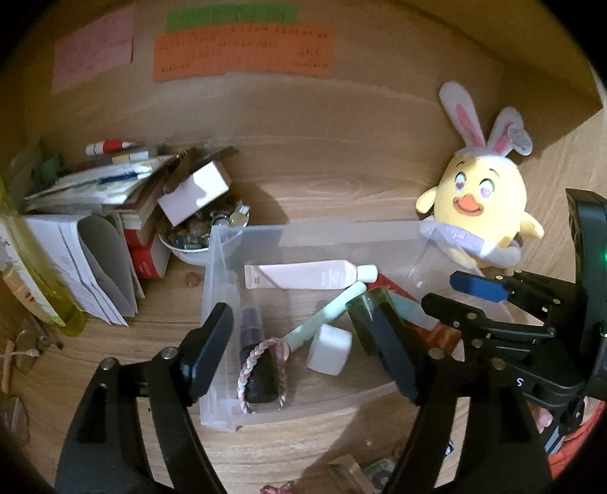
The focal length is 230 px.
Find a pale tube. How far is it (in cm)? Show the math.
Location: (319, 275)
Edges: (244, 274), (377, 274)
Size in pixels = 377 - 244 = 133 px
True size ≈ 14.4 cm
Depth = focal length × true size / size in pixels = 230 × 14.4 / 133 = 24.9 cm
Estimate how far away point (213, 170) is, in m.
0.20
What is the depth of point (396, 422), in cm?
14.6
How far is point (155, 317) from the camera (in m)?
0.20
